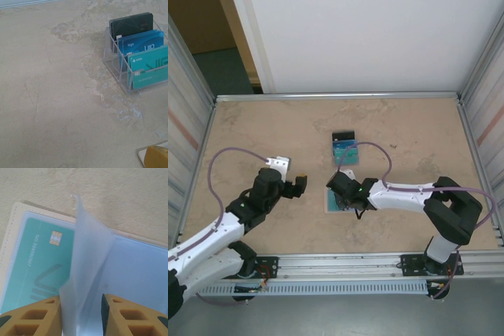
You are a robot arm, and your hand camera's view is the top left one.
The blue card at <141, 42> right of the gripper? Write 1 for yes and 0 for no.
1
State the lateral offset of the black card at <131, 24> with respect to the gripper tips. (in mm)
Right: 123 mm
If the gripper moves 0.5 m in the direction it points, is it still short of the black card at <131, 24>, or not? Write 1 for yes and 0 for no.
0
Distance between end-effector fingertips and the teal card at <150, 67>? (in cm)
About 25.6 cm
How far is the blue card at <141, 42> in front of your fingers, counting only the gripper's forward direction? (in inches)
About 8.9 in
